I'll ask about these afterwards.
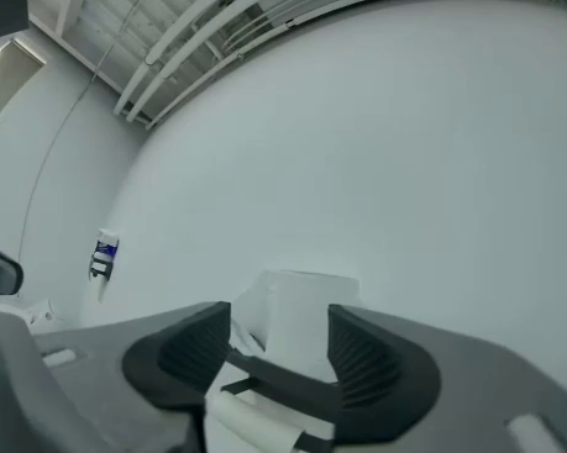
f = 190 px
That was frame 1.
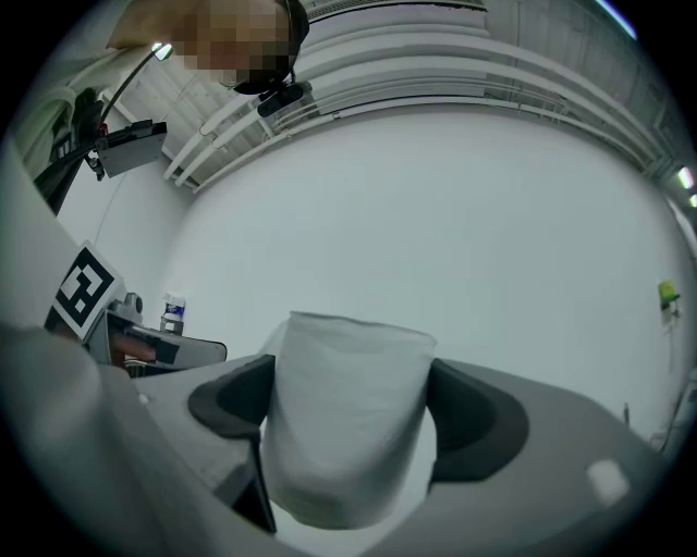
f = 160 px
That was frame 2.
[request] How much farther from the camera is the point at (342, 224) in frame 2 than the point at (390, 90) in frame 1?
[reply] 26 centimeters
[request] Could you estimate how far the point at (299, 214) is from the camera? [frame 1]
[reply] 30 centimeters
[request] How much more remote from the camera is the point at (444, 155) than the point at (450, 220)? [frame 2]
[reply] 10 centimeters
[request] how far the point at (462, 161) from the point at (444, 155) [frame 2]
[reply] 8 centimeters
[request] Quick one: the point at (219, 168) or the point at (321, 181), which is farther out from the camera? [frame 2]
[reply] The point at (219, 168)
